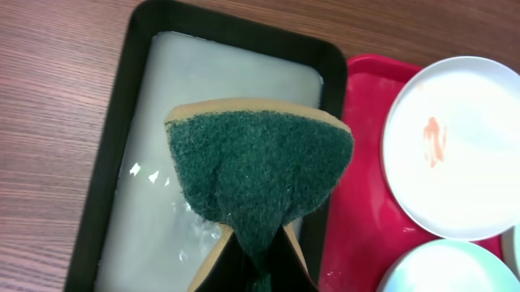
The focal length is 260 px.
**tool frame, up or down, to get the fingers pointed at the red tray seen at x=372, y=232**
Down

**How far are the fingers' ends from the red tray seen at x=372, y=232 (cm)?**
21.7 cm

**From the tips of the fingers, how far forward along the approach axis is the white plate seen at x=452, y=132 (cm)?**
19.8 cm

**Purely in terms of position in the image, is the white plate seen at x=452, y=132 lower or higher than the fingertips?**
Higher

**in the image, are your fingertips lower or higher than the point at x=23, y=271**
Higher

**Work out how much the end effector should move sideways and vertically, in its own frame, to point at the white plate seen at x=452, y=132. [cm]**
21.4 cm to the right / 4.2 cm down

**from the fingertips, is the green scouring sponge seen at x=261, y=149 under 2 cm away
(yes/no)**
No

